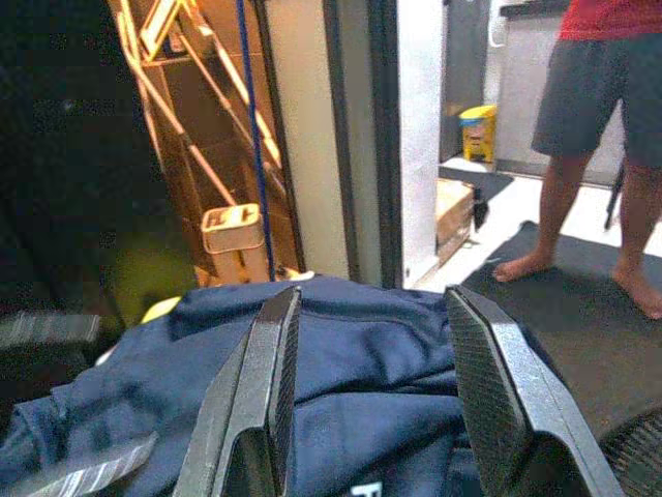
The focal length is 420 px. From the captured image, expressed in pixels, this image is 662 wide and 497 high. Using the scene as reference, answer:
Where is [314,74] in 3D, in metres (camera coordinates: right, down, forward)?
(-0.038, -0.359, 0.884)

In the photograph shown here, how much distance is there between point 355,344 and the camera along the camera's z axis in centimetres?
24.6

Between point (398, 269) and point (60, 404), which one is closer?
point (60, 404)

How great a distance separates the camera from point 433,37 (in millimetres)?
962

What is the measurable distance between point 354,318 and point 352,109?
0.71m

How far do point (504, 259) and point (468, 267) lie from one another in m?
0.12

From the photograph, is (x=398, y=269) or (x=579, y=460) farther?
(x=398, y=269)

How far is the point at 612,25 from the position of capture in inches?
34.56

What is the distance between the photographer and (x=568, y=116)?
0.98 metres

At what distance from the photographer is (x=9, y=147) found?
0.31 m

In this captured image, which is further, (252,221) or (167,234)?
(252,221)

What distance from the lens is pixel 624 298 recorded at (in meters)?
1.08

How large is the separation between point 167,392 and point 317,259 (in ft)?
3.00

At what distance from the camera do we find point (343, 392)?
0.22 m

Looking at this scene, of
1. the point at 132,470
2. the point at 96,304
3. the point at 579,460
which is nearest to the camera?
the point at 579,460

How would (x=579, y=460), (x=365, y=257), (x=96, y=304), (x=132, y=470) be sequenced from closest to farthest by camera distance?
(x=579, y=460) → (x=132, y=470) → (x=96, y=304) → (x=365, y=257)

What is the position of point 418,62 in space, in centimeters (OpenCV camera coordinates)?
(19.5, -41.2, 94.9)

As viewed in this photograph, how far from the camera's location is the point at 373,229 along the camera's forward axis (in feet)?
3.42

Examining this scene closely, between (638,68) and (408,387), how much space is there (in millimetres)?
1001

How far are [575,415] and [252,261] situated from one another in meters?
1.18

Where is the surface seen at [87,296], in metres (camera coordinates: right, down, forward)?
(-0.223, 0.048, 0.377)

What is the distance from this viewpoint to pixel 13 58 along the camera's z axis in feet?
0.99

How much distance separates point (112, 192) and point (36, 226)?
0.07 meters
